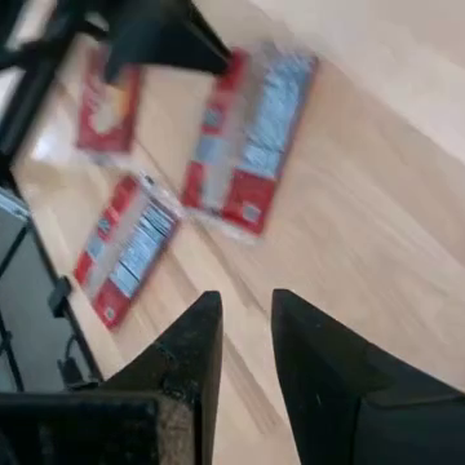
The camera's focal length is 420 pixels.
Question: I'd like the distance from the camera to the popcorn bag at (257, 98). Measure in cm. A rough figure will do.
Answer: Estimated at 39cm.

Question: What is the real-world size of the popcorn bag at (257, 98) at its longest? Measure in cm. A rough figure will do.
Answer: My estimate is 17cm.

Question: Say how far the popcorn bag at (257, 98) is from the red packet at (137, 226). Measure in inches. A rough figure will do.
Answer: I get 7in.

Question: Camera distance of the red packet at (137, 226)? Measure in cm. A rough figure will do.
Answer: The depth is 46cm.

